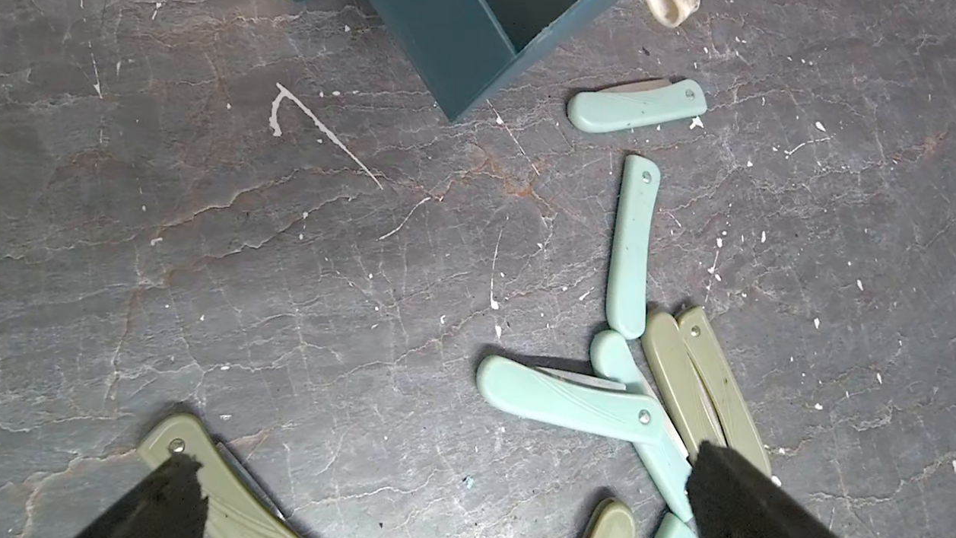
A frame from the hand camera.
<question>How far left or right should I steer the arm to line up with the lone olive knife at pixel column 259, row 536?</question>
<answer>76 millimeters to the left</answer>
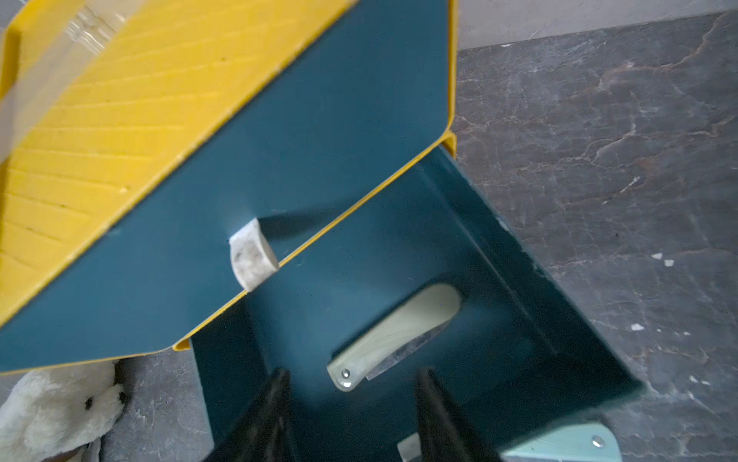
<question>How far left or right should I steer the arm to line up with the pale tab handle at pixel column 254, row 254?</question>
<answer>35 millimeters to the left</answer>
